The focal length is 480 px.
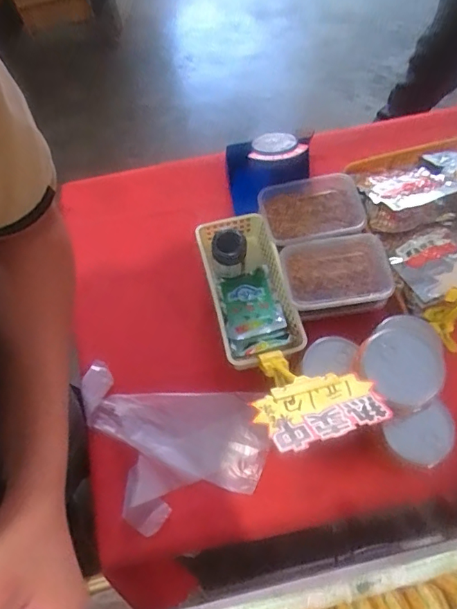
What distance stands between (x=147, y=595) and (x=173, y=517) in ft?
0.424

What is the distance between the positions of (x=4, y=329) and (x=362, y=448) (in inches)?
20.70

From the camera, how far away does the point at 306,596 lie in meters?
0.487

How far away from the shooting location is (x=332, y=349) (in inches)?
28.87

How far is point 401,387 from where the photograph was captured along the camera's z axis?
599 millimetres

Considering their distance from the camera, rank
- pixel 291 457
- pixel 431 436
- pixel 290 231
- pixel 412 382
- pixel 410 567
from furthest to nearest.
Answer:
1. pixel 290 231
2. pixel 291 457
3. pixel 431 436
4. pixel 412 382
5. pixel 410 567

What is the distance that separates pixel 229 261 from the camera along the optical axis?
81.1 centimetres

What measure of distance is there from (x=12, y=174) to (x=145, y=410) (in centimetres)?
51.0

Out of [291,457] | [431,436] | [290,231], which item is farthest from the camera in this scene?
[290,231]

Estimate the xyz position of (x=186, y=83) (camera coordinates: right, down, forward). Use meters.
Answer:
(-0.190, -1.003, 2.175)

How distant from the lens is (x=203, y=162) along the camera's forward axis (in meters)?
0.985

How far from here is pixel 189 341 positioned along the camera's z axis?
835mm

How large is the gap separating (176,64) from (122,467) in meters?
2.092

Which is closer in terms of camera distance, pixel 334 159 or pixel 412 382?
pixel 412 382

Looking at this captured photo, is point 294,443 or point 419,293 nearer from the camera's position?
point 294,443

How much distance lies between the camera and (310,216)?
2.764 ft

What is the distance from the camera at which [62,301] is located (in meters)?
0.435

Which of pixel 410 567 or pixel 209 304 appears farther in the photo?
pixel 209 304

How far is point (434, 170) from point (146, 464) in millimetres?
730

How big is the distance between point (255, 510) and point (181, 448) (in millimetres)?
146

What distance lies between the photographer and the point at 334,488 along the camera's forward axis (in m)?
0.710

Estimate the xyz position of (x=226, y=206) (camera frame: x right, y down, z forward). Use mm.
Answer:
(-3, -196, 961)

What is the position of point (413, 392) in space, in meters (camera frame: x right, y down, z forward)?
(0.229, 0.108, 0.593)
